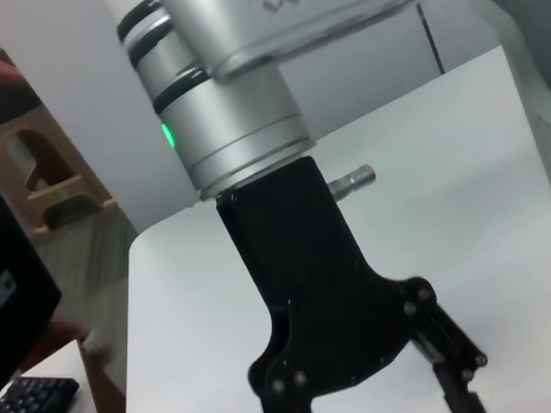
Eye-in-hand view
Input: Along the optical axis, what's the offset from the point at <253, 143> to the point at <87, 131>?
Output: approx. 470 millimeters
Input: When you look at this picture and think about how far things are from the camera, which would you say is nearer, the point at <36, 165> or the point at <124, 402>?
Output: the point at <124, 402>
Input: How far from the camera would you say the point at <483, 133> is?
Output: approx. 623 millimeters
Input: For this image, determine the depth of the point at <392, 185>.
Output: approx. 626 millimeters
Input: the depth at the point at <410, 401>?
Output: approx. 449 millimeters
